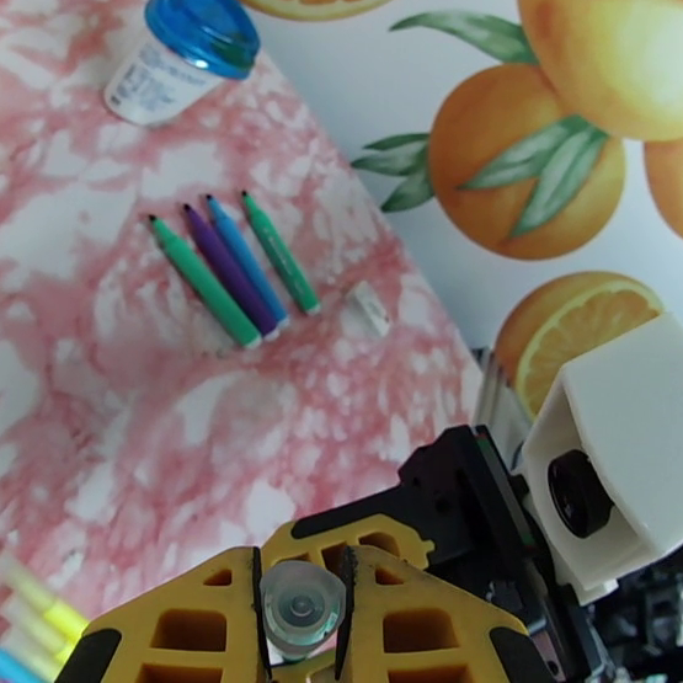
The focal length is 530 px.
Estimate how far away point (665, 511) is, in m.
0.06
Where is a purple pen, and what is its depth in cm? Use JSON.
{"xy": [207, 240], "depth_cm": 38.6}
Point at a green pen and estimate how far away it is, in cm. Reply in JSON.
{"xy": [176, 250], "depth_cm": 36.1}
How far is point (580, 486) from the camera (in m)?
0.08
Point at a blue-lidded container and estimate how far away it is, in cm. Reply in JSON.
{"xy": [199, 42], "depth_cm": 31.2}
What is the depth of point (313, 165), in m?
0.56
